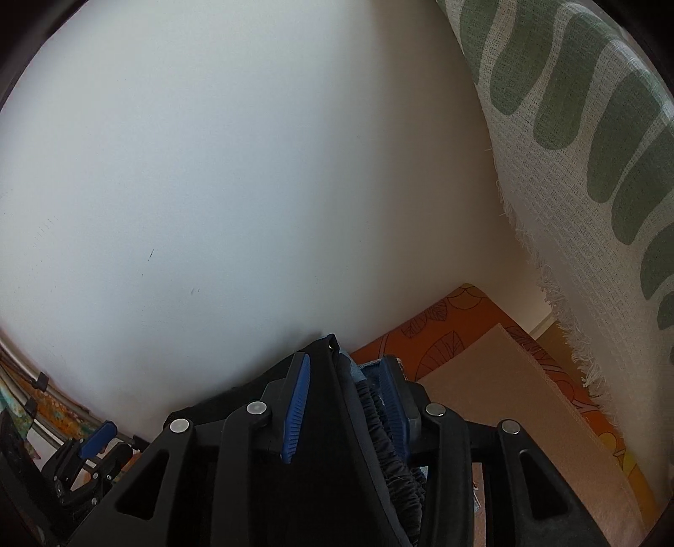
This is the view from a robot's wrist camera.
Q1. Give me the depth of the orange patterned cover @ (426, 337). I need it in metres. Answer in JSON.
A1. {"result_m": 0.304}

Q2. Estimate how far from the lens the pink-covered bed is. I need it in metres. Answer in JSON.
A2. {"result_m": null}

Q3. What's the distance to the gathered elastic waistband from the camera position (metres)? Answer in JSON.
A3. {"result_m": 0.187}

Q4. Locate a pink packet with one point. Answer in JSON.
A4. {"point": null}

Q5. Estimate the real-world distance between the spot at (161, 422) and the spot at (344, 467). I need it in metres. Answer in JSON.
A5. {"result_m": 0.342}

